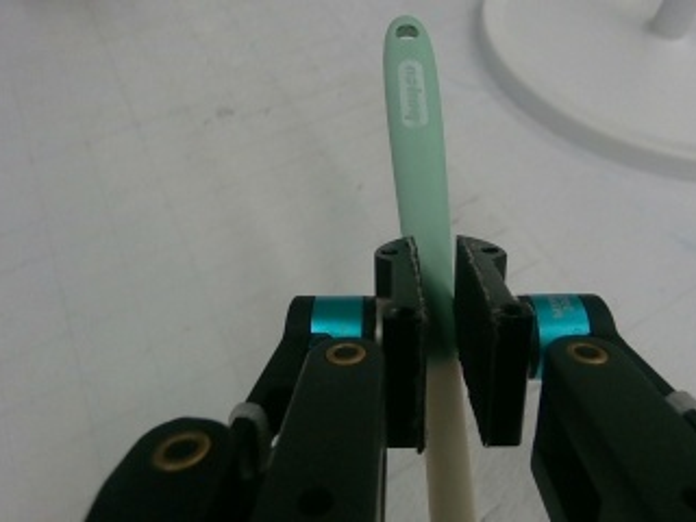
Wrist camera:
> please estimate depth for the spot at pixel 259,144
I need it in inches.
8.9 in
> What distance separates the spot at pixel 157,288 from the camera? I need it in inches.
7.3 in
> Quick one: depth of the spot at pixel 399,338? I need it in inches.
2.9 in
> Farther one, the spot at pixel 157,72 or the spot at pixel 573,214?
The spot at pixel 157,72
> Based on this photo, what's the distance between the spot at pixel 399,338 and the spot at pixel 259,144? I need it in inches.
6.8 in
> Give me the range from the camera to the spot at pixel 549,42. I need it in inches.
9.6 in
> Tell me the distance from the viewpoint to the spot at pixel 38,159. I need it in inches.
8.9 in
